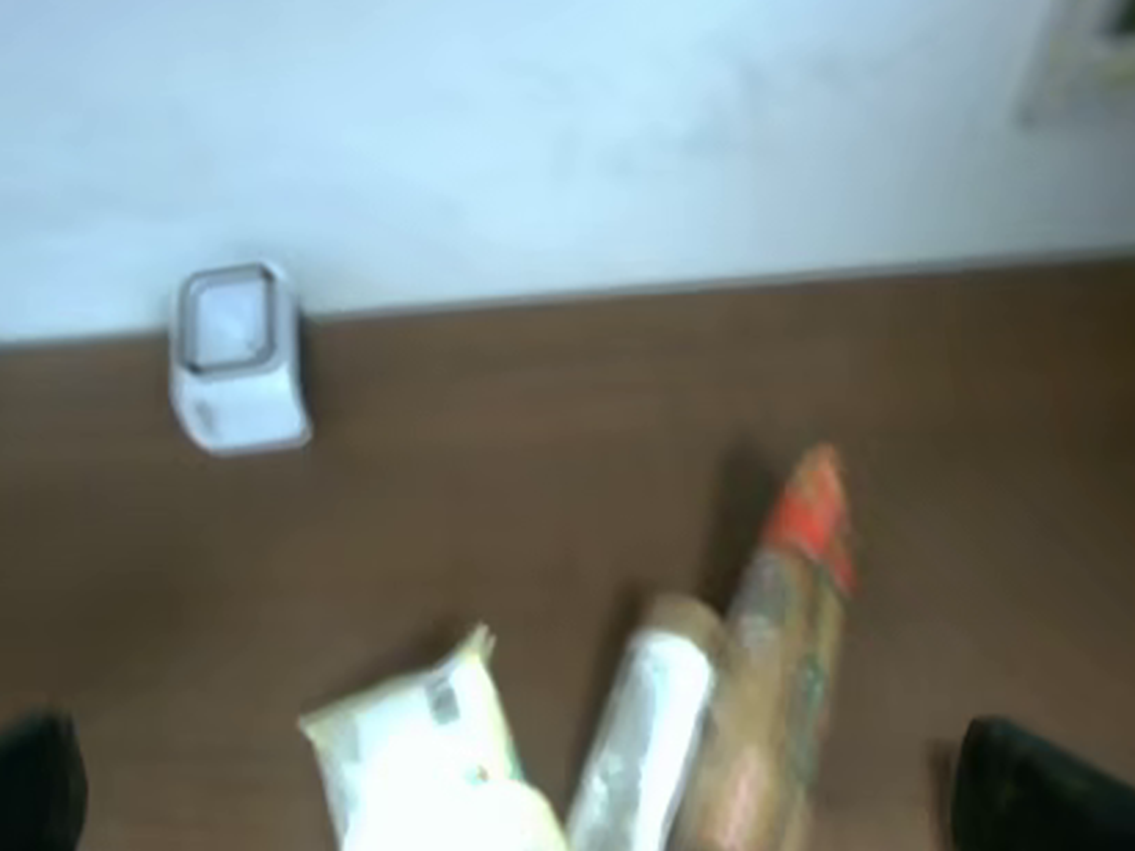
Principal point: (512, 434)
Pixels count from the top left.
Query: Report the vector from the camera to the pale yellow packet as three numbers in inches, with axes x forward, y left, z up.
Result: (18.1, 1.5, -7.7)
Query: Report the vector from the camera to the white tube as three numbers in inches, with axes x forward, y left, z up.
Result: (18.8, -2.8, -6.7)
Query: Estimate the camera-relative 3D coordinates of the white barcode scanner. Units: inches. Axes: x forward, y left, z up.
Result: (26.6, 8.2, 2.3)
